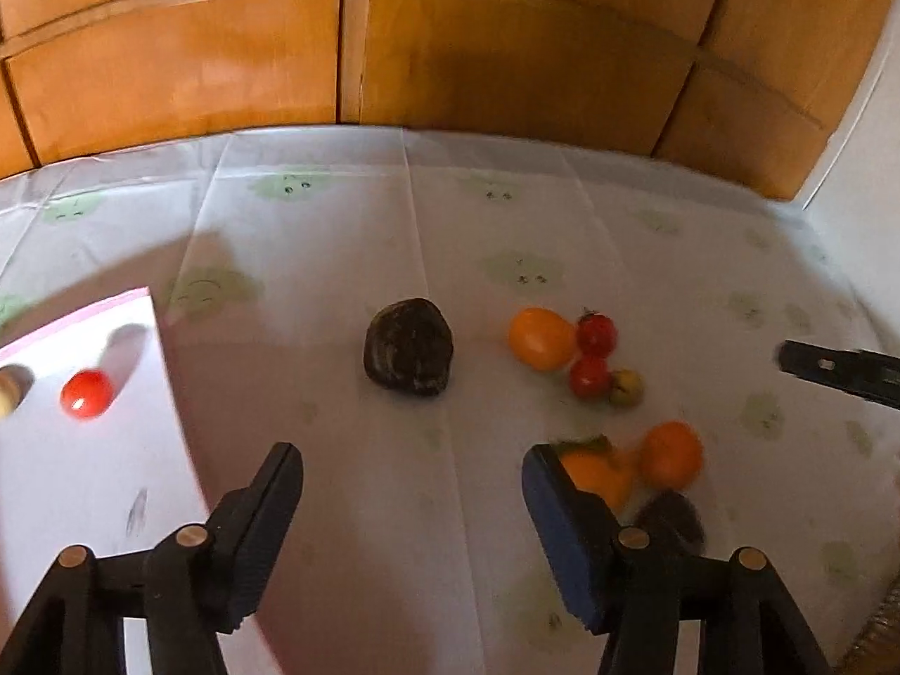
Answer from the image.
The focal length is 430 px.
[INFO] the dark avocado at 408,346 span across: 5 cm.
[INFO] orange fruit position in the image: 541,338
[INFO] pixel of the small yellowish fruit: 626,387
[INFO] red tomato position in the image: 87,394
